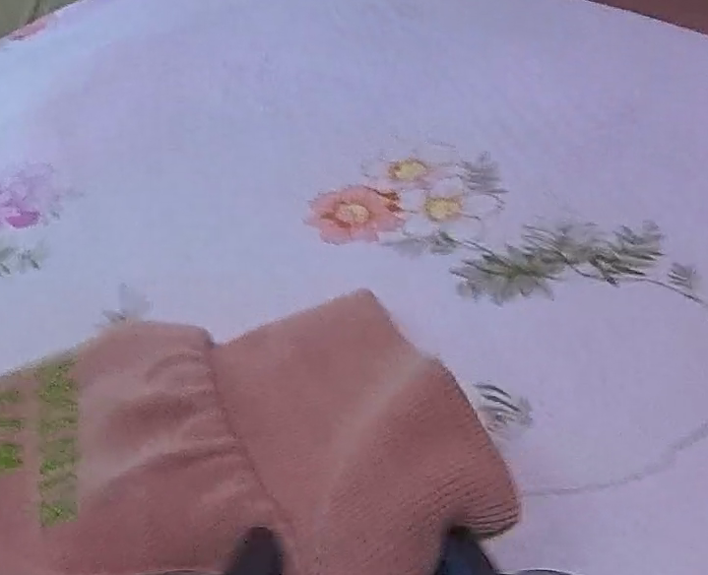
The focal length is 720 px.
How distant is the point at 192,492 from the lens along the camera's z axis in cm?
17.6

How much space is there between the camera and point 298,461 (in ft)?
0.597

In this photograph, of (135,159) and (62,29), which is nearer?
(135,159)

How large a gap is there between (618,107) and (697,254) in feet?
0.369

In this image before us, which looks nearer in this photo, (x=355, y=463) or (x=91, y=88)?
(x=355, y=463)

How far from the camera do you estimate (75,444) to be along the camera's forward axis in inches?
7.61

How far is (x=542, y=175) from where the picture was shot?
0.283m

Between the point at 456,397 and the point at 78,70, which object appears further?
the point at 78,70

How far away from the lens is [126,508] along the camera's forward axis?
17.7 centimetres

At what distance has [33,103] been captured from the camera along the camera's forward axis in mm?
402

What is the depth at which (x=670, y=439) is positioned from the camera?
18.1cm

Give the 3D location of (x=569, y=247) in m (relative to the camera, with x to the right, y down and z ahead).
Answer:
(0.074, -0.015, 0.247)

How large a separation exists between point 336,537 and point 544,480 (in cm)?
5.5

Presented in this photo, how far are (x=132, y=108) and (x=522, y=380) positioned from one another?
0.881 feet

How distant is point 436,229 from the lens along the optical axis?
26.1 centimetres

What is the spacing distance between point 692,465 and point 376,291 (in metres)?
0.113

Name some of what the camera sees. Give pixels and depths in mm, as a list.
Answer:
- sleeve (185, 456): 181 mm

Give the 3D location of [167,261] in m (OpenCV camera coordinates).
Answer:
(-0.068, -0.010, 0.265)
